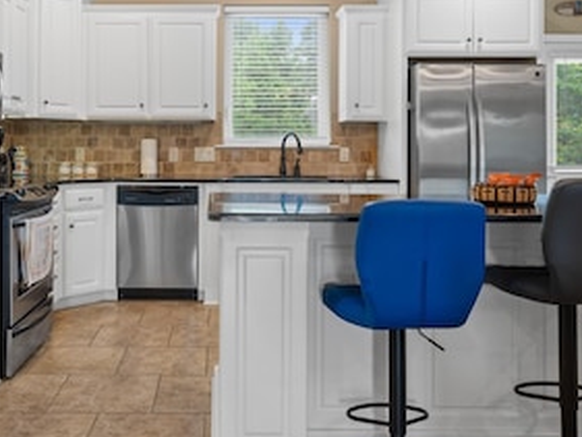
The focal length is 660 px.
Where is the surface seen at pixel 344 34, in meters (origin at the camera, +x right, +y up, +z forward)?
(0.43, 1.50, 5.27)

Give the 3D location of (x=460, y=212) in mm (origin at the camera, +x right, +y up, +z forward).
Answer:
(512, 28, 2116)

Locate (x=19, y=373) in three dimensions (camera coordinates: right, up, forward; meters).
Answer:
(-1.43, -0.81, 3.42)

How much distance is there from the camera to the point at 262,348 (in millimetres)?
2415

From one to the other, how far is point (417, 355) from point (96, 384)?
5.30ft

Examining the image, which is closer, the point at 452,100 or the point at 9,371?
the point at 9,371

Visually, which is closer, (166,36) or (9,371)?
(9,371)

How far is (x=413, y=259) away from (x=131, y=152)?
3.88m

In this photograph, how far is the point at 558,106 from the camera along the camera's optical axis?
19.0ft

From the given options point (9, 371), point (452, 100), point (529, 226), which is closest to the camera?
point (529, 226)

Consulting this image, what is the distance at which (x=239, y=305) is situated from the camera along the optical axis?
2388mm

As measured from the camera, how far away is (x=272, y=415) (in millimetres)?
2456

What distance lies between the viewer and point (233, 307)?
2.39 m

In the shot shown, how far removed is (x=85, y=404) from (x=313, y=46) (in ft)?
11.8

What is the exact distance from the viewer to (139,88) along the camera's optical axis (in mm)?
5153

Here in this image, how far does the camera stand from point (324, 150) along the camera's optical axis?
5674 millimetres

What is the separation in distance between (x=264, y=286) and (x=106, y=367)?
1581mm

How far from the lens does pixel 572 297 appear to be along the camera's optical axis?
222 centimetres

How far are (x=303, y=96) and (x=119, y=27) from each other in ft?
5.45

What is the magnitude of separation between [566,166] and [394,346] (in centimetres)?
411

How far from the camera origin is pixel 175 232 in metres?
5.02

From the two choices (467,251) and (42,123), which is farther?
(42,123)

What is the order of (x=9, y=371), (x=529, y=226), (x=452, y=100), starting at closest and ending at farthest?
(x=529, y=226) → (x=9, y=371) → (x=452, y=100)
